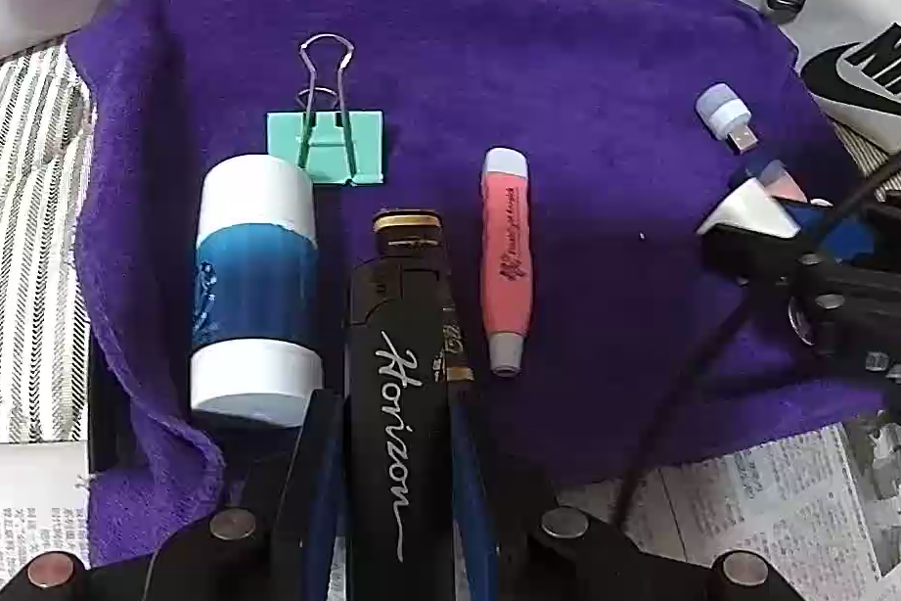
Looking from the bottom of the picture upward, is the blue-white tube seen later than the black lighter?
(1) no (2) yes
2

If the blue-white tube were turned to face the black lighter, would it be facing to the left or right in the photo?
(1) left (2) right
2

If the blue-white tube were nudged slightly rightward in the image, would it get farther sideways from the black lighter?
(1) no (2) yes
1

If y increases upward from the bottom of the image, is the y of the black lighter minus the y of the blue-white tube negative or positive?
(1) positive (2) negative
2

